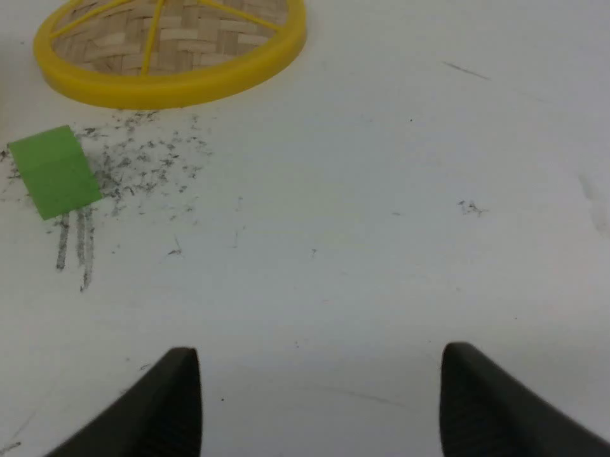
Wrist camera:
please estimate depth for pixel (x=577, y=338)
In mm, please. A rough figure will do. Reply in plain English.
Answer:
Approximately 249 millimetres.
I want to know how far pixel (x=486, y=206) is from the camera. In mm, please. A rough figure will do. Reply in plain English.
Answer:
About 313 millimetres.
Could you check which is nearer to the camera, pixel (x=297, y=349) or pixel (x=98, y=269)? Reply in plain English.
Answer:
Going with pixel (x=297, y=349).
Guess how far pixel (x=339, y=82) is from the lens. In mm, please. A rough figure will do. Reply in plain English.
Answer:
420 millimetres, roughly.
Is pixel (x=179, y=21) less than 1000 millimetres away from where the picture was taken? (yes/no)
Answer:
Yes.
